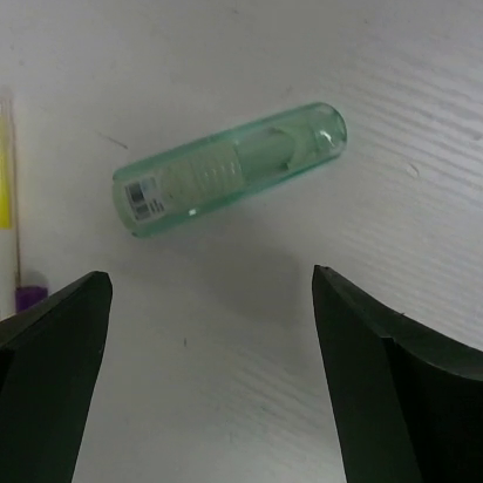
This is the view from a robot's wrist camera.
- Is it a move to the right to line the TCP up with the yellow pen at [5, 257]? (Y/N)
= N
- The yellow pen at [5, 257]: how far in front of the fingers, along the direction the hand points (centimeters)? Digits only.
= 2.9
